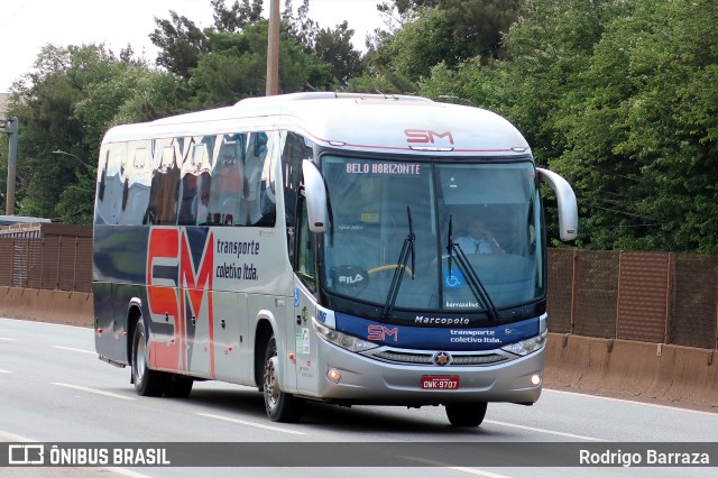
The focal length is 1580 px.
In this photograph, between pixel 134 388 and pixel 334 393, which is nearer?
pixel 334 393

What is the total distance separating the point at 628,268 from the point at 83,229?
42585 millimetres

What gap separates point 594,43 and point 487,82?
12703 millimetres

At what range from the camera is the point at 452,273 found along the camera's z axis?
1572cm

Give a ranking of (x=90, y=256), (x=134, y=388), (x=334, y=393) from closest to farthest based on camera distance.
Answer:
(x=334, y=393), (x=134, y=388), (x=90, y=256)

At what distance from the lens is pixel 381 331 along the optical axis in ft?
50.7

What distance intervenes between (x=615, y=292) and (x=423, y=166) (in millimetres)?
8957

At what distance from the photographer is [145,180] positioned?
2134 cm

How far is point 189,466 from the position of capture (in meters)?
12.5

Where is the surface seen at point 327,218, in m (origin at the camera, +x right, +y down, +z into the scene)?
(-0.32, -0.21, 15.64)

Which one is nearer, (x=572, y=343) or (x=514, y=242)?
(x=514, y=242)

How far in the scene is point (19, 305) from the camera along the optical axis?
4769 centimetres

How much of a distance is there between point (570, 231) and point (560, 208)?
0.88 ft

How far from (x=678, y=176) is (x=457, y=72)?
36656 millimetres

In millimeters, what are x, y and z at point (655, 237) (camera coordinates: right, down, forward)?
(7270, -41, 38625)

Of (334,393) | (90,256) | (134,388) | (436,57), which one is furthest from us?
(436,57)

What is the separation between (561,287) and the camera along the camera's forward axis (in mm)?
25703

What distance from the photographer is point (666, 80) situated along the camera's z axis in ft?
113

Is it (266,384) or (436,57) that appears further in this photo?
(436,57)

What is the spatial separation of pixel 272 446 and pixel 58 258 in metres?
33.3

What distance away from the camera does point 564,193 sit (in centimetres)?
1622

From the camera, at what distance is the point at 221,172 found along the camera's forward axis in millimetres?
18656

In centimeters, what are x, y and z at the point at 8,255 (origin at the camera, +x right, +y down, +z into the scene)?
(-1117, 52, 5022)
